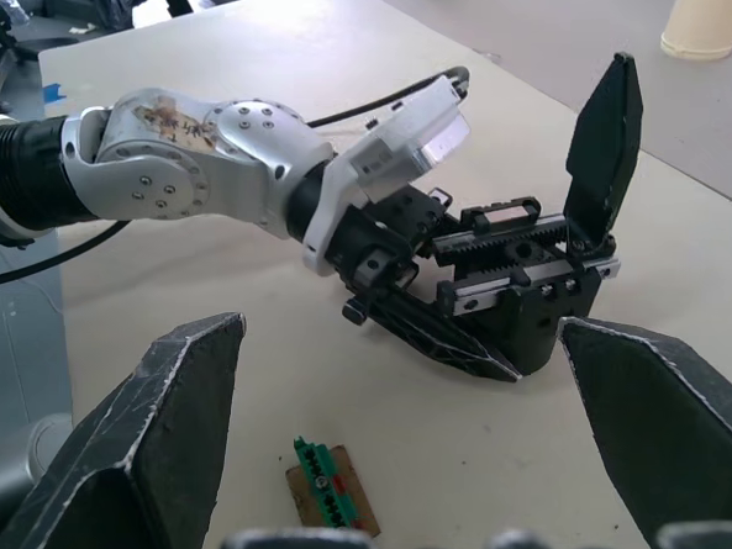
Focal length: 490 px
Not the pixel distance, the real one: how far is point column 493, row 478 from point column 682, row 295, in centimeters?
14.6 centimeters
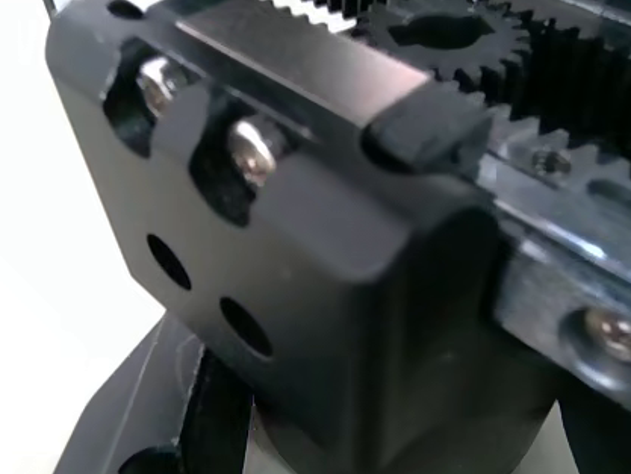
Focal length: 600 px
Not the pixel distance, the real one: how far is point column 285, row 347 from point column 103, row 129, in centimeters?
2.7 centimeters
